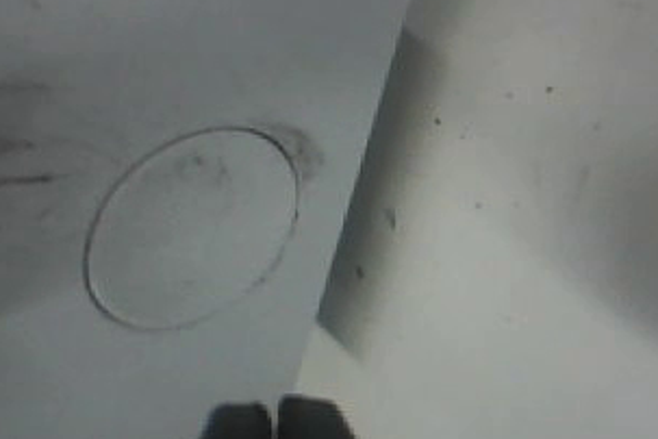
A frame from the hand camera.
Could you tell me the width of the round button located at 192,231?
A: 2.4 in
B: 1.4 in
B
